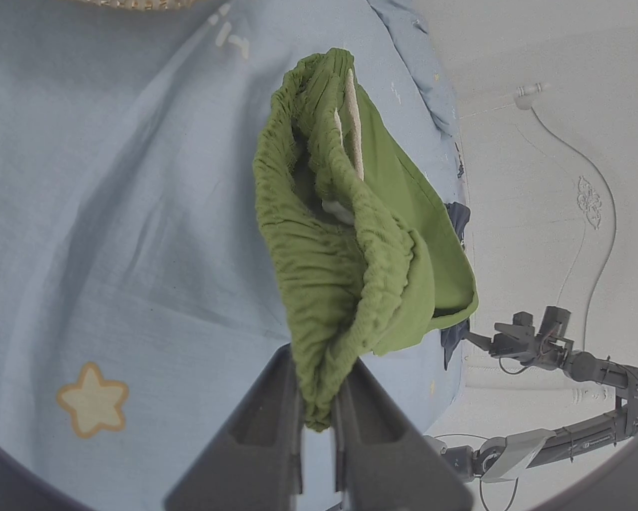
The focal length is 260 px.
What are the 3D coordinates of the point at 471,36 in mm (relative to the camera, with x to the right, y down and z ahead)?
(1011, -1364, 1148)

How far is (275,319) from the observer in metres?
0.186

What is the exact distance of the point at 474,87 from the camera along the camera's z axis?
123.2 cm

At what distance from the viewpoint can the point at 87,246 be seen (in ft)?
0.301

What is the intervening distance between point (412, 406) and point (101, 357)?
0.486 meters

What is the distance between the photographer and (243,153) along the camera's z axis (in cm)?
16.5

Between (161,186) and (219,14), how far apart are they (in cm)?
14.2

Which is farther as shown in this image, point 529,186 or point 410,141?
point 529,186

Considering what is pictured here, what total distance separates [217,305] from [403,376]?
35.0 centimetres

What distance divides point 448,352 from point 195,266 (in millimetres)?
706

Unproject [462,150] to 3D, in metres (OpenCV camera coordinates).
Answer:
(0.734, -0.509, 1.132)

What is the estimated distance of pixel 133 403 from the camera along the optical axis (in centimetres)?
10.5

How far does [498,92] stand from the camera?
1.108 m

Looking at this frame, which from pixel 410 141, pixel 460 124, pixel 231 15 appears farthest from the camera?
pixel 460 124

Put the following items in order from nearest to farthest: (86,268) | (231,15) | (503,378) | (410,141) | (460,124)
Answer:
(86,268), (231,15), (410,141), (503,378), (460,124)

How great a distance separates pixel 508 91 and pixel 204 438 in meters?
1.783

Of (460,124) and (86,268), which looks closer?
(86,268)

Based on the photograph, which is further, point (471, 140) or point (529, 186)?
point (471, 140)

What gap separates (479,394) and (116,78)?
115.4cm

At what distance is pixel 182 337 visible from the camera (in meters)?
0.130

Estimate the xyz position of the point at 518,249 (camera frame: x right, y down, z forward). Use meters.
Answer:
(0.775, 0.004, 0.861)

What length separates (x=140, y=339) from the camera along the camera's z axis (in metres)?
0.112

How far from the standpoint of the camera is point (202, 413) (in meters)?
0.135
